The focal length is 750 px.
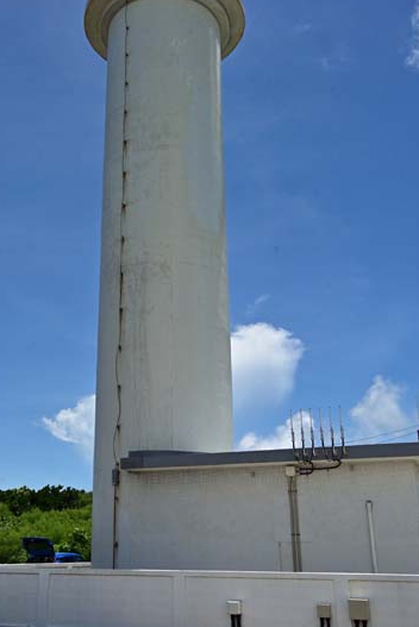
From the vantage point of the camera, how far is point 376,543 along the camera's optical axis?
1543 centimetres

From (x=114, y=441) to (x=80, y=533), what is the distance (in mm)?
20790

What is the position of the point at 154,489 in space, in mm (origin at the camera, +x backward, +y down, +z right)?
(-17547, 4064, -1303)

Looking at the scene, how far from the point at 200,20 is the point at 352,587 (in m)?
16.7

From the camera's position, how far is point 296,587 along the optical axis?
13.2 meters

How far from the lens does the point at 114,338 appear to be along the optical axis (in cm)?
1971

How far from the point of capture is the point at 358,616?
41.1ft

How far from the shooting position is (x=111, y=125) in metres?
21.7

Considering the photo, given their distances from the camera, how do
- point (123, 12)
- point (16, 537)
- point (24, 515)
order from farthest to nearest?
point (24, 515)
point (16, 537)
point (123, 12)

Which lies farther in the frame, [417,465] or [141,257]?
[141,257]

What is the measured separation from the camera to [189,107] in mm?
21175

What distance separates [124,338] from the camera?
19506 millimetres

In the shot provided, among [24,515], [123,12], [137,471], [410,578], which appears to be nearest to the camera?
[410,578]

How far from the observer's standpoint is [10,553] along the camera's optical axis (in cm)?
3428

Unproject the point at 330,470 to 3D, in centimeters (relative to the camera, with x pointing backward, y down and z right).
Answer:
(-1601, 325, 248)

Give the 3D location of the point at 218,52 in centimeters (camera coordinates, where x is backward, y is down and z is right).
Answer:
(-2333, -822, 27)

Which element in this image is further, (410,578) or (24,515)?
(24,515)

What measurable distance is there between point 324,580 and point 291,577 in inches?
23.3

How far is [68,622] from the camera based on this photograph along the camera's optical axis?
15.3 m

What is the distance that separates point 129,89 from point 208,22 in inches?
146

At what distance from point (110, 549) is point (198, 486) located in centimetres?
285

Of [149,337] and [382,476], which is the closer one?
[382,476]

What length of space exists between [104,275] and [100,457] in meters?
4.93
